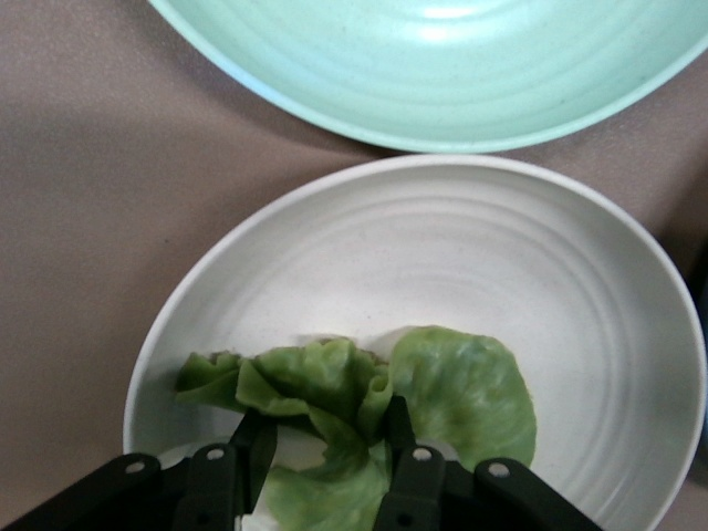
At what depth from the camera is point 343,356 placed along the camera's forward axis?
0.14 metres

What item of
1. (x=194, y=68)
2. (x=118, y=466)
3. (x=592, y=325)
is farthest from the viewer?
(x=592, y=325)

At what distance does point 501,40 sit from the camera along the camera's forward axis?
12.8cm

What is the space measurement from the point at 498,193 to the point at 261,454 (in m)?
0.11

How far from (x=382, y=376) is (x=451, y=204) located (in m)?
0.06

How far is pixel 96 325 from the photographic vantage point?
146 millimetres

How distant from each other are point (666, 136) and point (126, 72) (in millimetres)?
177

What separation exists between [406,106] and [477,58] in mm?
28

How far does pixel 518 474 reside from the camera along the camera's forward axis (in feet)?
0.35

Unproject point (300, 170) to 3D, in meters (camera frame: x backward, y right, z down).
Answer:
(-0.139, -0.018, -0.032)

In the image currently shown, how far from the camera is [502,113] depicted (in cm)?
12.4

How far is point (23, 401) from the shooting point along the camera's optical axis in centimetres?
15.0

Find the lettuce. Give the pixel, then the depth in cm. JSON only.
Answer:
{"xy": [364, 416], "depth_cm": 14.3}

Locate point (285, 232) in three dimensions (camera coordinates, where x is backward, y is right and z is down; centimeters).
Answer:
(-13.7, -2.3, -1.2)

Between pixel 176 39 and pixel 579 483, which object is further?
pixel 579 483

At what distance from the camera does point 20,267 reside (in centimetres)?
13.8

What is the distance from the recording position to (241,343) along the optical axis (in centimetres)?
14.8

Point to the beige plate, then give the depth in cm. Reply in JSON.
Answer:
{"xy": [532, 266], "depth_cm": 14.5}

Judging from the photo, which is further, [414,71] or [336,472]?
[336,472]
